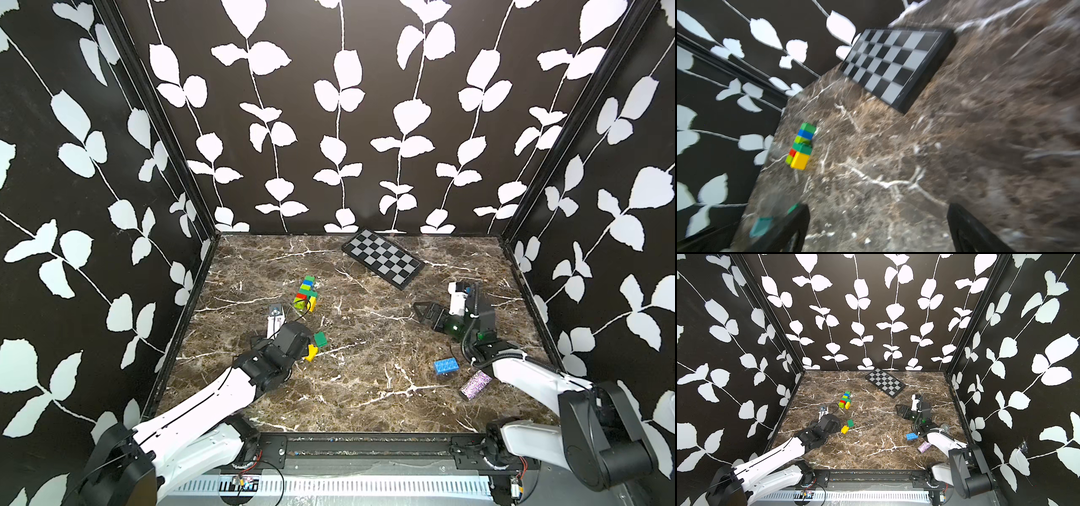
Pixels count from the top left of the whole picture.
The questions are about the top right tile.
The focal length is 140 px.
I'd like the distance from the camera to the spot at [902, 86]. Tell me briefly. -> Close to 236 millimeters.
How much distance separates the camera from the fuzzy checkered board seen at [897, 63]? Tell me briefly. -> Roughly 265 millimeters from the viewpoint.
Depth estimate for the pale blue brick seen at [761, 227], please. Answer in a sentence. -> The camera is 388 millimeters from the pale blue brick seen at [761, 227].
What's the depth to the spot at [921, 19]? Tell me briefly. -> About 313 millimeters from the camera.
How far does the camera sit from the spot at [909, 186]? Answer in a sentence. -> I'd say 199 millimeters.
How far away from the viewer does the spot at [1035, 31] sit? Answer in a sentence. -> The depth is 172 millimeters.
Would you say the spot at [892, 123] is behind the spot at [1008, 134], depth-wise, from the camera's view? (yes/no) -> yes
So how far away from us is the spot at [1001, 182] in this picture? Tell me briefly. -> 144 millimeters from the camera.
